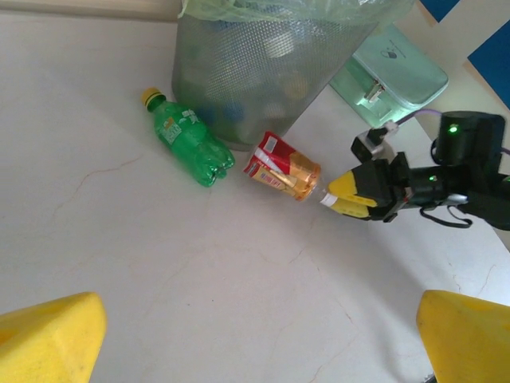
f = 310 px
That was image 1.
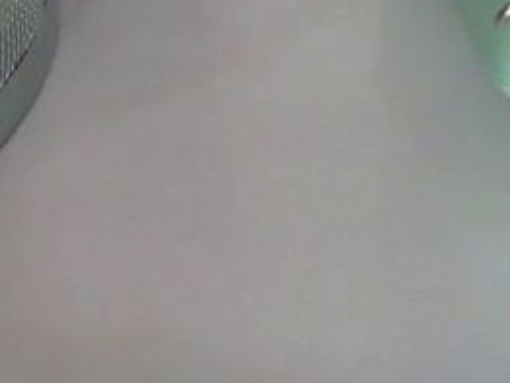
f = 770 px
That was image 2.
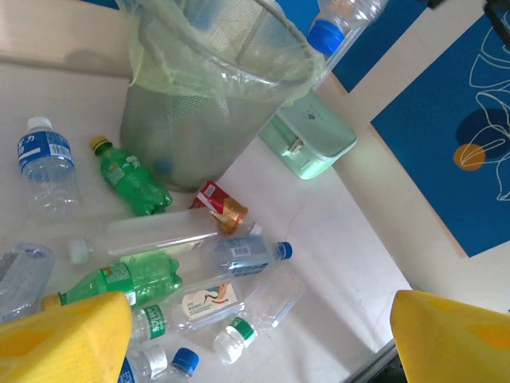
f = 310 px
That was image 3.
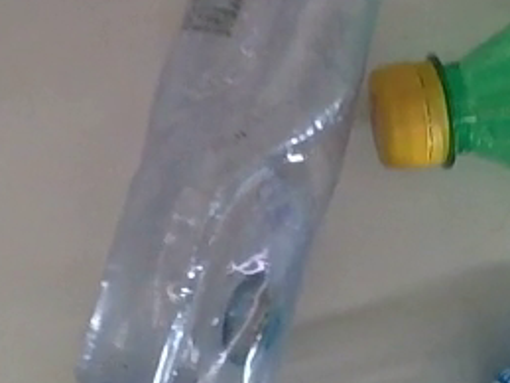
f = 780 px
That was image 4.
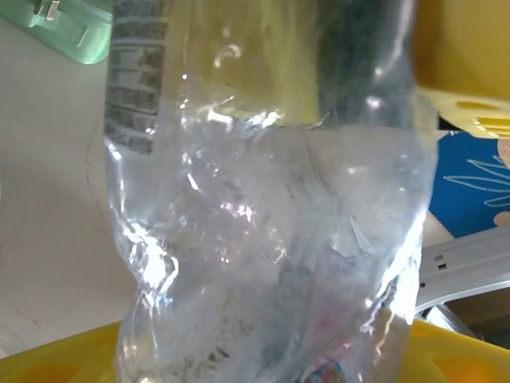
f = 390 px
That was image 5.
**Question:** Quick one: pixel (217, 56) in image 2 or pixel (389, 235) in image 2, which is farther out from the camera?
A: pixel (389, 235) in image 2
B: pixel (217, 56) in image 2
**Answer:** B: pixel (217, 56) in image 2

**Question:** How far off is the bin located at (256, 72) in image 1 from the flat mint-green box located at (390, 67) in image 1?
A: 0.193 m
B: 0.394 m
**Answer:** B: 0.394 m

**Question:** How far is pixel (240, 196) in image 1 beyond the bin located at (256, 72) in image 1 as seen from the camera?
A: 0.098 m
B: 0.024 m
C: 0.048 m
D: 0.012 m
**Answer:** A: 0.098 m

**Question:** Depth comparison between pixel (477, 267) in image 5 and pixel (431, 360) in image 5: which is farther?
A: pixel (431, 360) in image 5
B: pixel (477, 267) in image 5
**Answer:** B: pixel (477, 267) in image 5

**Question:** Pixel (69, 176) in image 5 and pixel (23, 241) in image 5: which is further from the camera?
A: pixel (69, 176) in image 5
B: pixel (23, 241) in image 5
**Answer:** A: pixel (69, 176) in image 5

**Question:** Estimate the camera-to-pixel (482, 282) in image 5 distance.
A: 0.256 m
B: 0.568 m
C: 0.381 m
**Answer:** C: 0.381 m

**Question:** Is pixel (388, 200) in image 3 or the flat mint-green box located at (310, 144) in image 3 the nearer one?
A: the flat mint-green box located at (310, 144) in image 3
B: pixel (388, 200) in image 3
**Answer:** A: the flat mint-green box located at (310, 144) in image 3

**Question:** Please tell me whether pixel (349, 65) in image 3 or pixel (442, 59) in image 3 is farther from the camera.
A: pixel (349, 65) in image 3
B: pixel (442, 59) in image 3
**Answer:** A: pixel (349, 65) in image 3

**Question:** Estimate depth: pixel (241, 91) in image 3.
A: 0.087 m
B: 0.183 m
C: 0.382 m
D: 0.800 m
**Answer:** C: 0.382 m

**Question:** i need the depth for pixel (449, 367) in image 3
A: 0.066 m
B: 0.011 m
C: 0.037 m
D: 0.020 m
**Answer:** A: 0.066 m

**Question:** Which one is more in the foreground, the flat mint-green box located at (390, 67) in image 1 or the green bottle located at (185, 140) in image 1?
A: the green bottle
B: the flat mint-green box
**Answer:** A: the green bottle

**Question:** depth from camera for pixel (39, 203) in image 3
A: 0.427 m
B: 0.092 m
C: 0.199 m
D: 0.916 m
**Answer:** A: 0.427 m

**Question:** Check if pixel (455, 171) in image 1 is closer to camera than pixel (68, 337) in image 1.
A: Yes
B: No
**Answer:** B: No

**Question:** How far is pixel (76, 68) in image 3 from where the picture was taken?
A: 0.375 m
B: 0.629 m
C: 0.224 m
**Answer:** B: 0.629 m

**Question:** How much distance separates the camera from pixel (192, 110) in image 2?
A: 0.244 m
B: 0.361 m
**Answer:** A: 0.244 m

